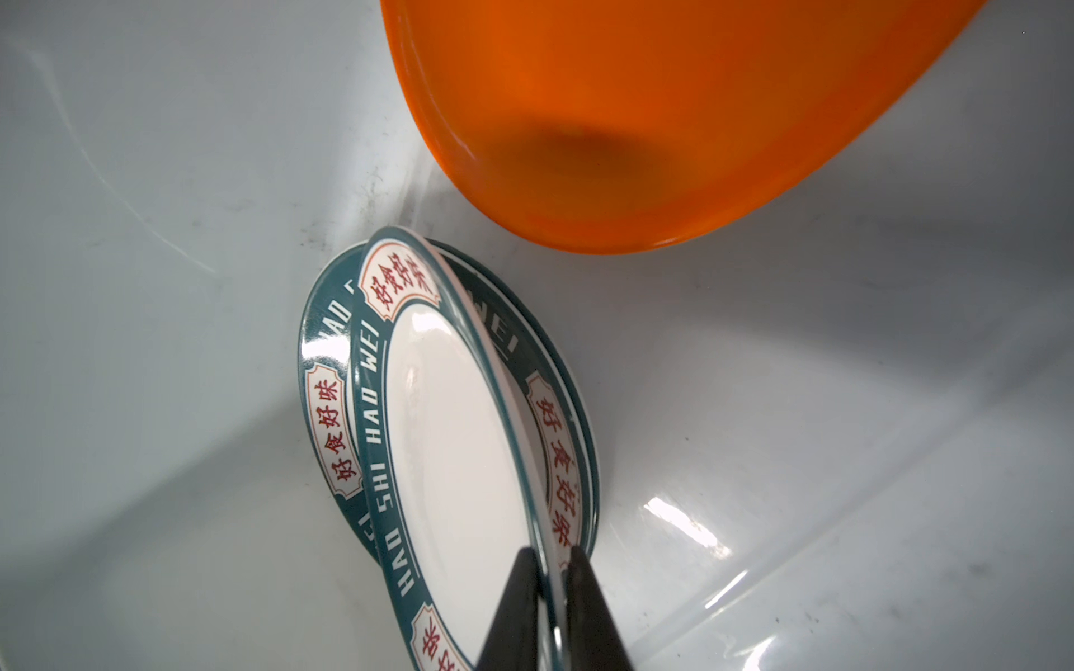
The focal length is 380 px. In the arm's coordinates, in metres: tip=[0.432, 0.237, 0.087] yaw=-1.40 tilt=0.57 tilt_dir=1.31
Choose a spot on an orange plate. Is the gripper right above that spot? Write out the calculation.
Orange plate: at (617, 122)
Spot straight below the gripper: (623, 453)
Error right in the picture ≈ 0.004 m
Error up in the picture ≈ 0.101 m
Picture right, in the arm's axes = (cos(yaw), sin(yaw)) = (cos(-1.40), sin(-1.40)) = (0.170, -0.985)
Picture up, in the arm's axes = (-sin(yaw), cos(yaw)) = (0.985, 0.170)
Move = error right × picture right + error up × picture up = 0.004 × (0.170, -0.985) + 0.101 × (0.985, 0.170) = (0.100, 0.013) m
Target = tip + move = (0.432, 0.237) + (0.100, 0.013) = (0.532, 0.250) m
Length of the move = √(0.100² + 0.013²) = 0.101 m
Lined up (within 0.02 m)? 0.101 ≥ 0.02, so no
